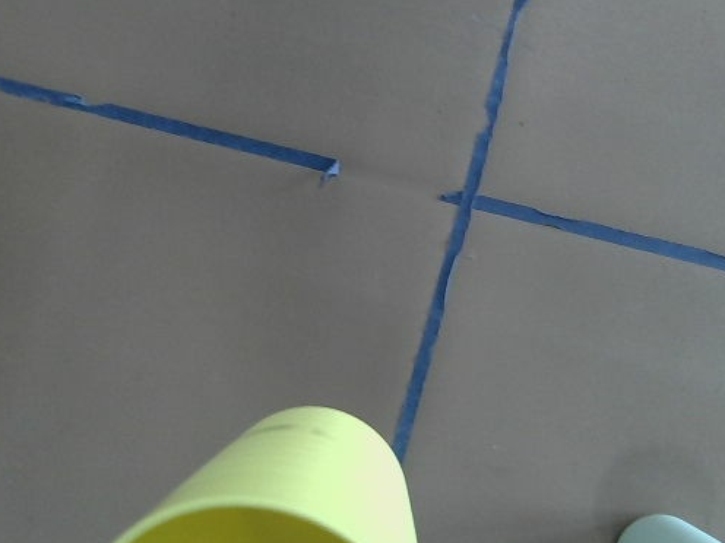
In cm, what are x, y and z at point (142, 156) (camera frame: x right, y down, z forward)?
(-15.0, -7.8, 46.0)

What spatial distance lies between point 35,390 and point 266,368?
162 mm

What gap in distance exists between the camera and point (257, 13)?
0.45m

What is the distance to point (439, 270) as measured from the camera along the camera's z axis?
45.4 centimetres

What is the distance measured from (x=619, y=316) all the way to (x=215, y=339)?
0.27 meters

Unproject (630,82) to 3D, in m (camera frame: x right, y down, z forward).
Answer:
(0.177, -0.125, 0.445)

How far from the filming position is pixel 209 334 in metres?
0.46

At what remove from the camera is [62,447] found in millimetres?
468

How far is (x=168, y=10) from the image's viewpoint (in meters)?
0.46

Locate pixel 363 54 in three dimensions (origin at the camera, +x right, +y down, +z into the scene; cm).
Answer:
(0.0, -14.6, 45.2)

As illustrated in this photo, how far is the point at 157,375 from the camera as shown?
46.4 cm

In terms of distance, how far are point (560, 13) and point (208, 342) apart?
323mm

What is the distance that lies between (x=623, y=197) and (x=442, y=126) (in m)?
0.13

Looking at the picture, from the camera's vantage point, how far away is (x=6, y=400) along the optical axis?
468 millimetres

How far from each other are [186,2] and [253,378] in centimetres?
26.0

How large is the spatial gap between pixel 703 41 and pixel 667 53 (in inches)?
0.97

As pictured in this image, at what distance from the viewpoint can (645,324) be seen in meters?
0.45

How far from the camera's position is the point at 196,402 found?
1.520 feet
